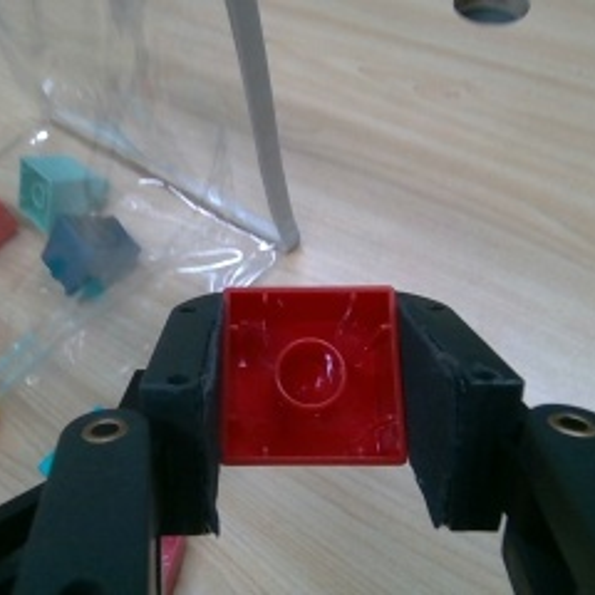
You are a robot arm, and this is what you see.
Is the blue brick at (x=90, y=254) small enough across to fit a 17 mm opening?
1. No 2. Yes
1.
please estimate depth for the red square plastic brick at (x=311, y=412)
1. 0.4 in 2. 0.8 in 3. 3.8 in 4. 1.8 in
3.
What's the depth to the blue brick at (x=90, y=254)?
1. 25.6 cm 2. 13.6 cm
1.
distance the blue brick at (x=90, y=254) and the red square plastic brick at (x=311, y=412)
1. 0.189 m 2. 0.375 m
1.
